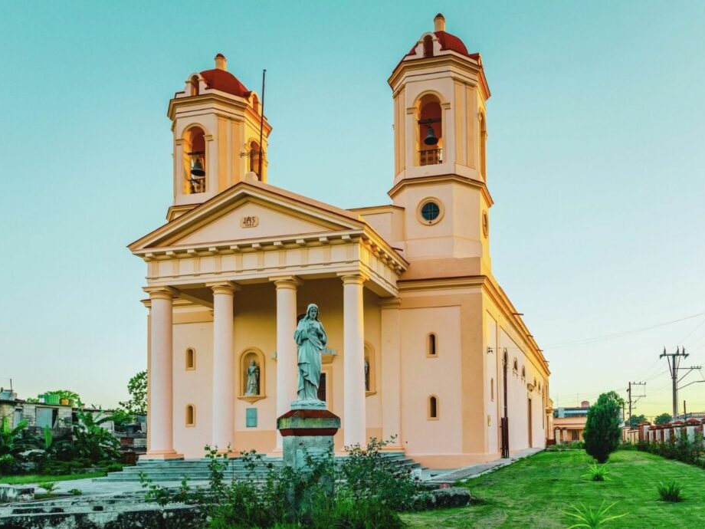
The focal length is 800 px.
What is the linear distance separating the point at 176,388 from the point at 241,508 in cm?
2025

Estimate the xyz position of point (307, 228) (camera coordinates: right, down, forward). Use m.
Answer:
(-1.46, -1.19, 26.20)

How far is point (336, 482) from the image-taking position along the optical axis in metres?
12.9

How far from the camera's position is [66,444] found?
3526 centimetres

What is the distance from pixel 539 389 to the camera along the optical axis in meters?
62.1

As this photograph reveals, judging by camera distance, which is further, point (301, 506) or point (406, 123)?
point (406, 123)

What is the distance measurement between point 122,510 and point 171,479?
13.2 m

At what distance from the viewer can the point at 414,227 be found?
30373mm

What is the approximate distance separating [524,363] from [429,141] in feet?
67.9

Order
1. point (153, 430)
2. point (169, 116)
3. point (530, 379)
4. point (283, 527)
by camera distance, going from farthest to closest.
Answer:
point (530, 379) → point (169, 116) → point (153, 430) → point (283, 527)

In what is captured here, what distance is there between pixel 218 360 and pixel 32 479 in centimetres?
794

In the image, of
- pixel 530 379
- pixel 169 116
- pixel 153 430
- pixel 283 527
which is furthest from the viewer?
pixel 530 379

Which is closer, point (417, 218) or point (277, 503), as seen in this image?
point (277, 503)

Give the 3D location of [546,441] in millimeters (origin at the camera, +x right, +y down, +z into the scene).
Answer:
(16509, 15075, 68172)

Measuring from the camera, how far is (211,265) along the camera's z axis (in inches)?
1059

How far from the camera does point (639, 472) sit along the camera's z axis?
75.5ft

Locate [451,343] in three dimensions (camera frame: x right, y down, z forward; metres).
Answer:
(3.58, 2.86, 28.97)

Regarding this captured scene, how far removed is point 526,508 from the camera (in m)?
14.7

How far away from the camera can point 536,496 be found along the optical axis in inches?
662

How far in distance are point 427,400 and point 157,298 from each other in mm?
10149

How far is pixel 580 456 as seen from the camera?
121 ft

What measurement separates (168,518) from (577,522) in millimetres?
6153
